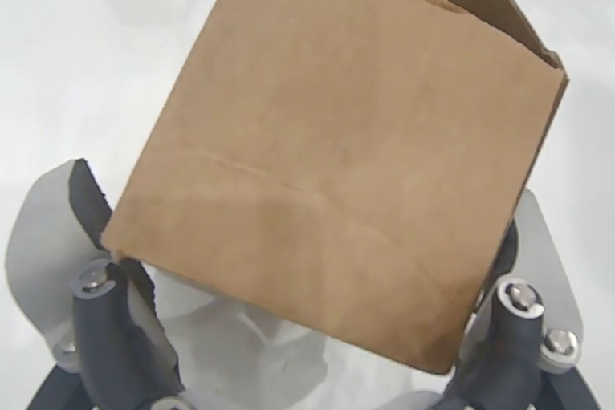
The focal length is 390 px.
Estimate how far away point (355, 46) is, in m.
0.087
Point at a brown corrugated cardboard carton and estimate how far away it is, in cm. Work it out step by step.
Position in the image: (291, 214)
Endpoints: (206, 23), (535, 155)
Size in the image = sqrt((535 - 206)^2 + (155 - 23)^2) = 354 px
Actual size ≈ 8.0 cm
Distance from the camera = focal length * actual size / size in the image = 390 * 8.0 / 354 = 8.8 cm
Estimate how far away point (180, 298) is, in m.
0.142
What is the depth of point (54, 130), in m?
0.149
